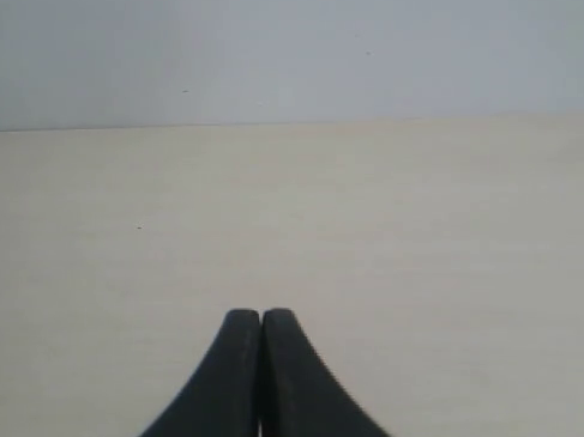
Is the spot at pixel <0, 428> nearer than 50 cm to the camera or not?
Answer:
yes
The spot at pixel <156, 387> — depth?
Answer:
35.8 cm
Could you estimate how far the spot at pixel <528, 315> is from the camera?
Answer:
40.5 cm
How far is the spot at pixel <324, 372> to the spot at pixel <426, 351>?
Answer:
30.3 cm
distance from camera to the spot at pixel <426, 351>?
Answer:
37.9 cm
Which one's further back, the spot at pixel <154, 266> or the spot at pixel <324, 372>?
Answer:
the spot at pixel <154, 266>
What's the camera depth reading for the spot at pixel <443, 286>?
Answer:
42.9 cm
